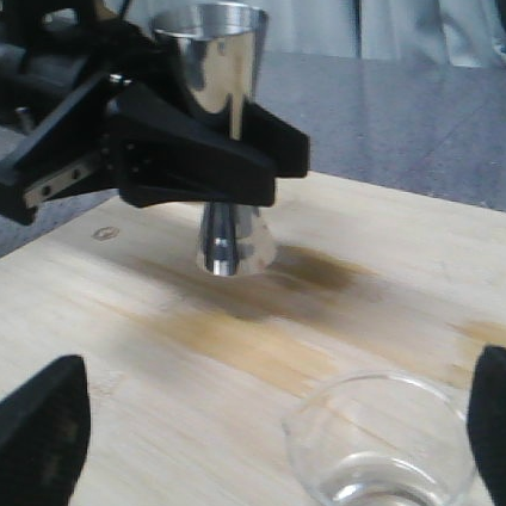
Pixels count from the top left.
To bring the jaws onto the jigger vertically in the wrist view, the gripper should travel 0.062 metres up.
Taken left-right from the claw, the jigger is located 0.026 metres left.
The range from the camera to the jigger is 0.215 metres.
